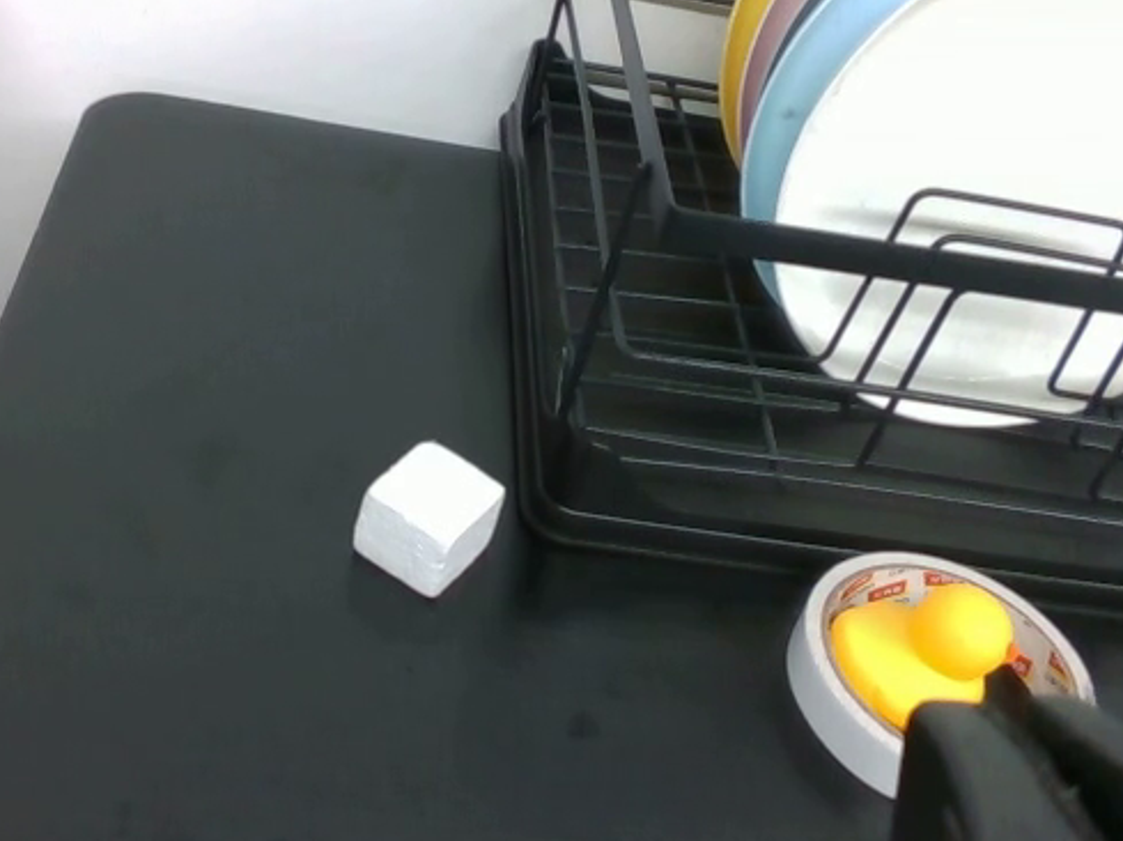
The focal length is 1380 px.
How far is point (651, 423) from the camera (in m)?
0.53
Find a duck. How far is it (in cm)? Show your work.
Position in the image: (922, 646)
Endpoints: (845, 681), (1009, 621)
Size in the image = √((1009 − 845)² + (681 − 621)²) = 175 px
Real size ≈ 5.6 cm
Distance from the camera = focal length × real size / size in the image = 1380 × 5.6 / 175 = 44.2 cm
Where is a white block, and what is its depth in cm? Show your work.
Position in the image: (430, 518)
Endpoints: (390, 572), (465, 460)
Size in the image = √((465 − 390)² + (572 − 460)²) = 135 px
Real size ≈ 4.5 cm
Distance from the camera = focal length × real size / size in the image = 1380 × 4.5 / 135 = 46.0 cm
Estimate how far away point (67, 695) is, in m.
0.40
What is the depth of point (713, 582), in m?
0.49
